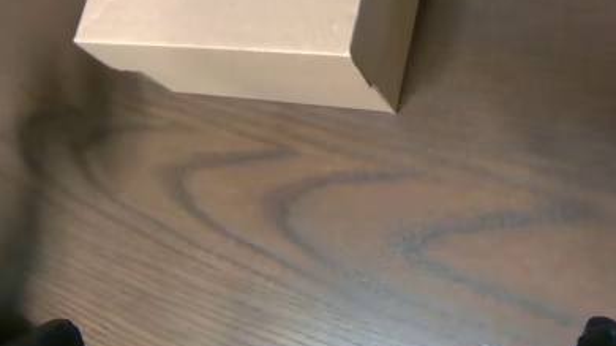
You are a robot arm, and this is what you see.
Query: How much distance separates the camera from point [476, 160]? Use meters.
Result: Roughly 0.320 m from the viewpoint.
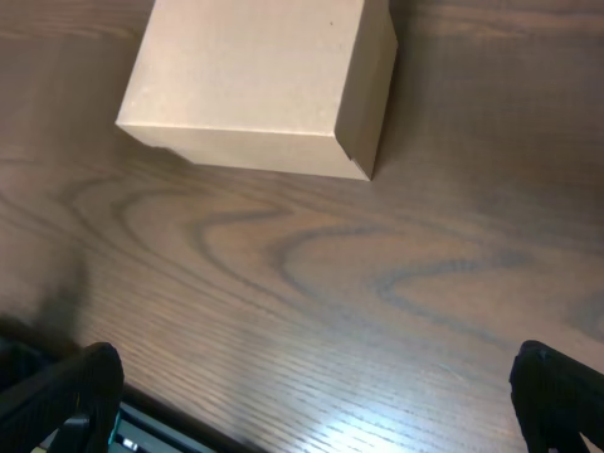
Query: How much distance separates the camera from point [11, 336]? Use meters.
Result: Roughly 0.481 m from the viewpoint.
